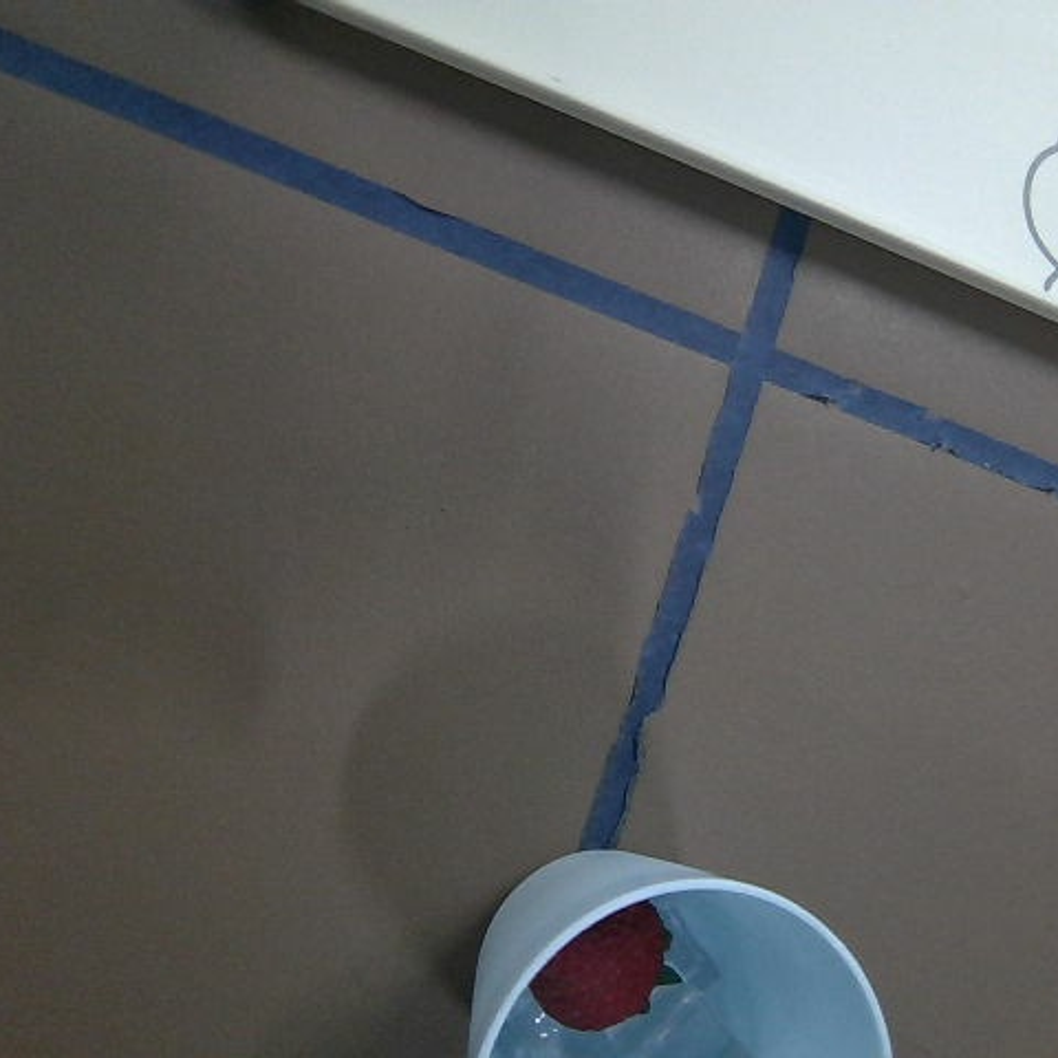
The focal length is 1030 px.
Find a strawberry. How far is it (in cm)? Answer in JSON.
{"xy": [600, 979], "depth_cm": 24.3}
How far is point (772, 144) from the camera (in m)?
0.287
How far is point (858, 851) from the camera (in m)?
0.274
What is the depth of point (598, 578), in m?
0.264
